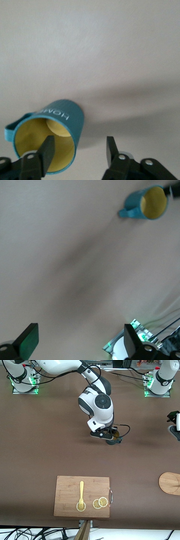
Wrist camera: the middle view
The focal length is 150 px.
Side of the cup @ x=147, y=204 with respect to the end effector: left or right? Confirmed: right.
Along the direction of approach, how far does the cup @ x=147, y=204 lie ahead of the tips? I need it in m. Roughly 0.285 m ahead of the tips.
